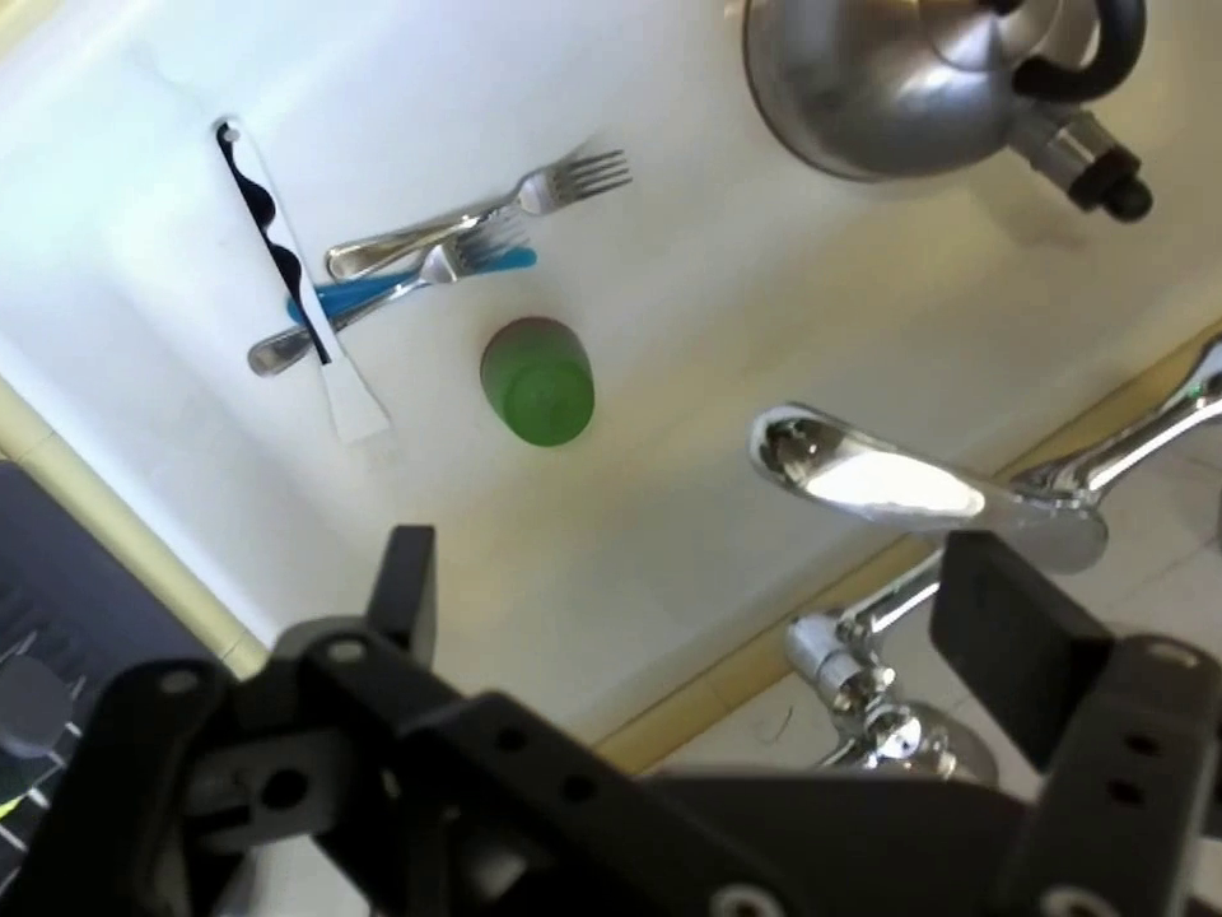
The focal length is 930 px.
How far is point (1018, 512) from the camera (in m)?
0.34
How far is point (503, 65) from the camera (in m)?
0.60
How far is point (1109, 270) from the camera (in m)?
0.58
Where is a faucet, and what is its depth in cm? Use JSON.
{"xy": [836, 466], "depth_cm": 30.8}
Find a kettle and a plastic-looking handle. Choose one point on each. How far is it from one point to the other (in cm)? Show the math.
Kettle: pixel (899, 84), depth ≈ 54.3 cm
Plastic-looking handle: pixel (1045, 80), depth ≈ 49.5 cm
Gap across the image ≈ 6.0 cm
Depth gap = 54.3 - 49.5 = 4.8 cm
Distance = sqrt(gap across the image^2 + depth gap^2) = sqrt(6.0^2 + 4.8^2) = 7.7 cm
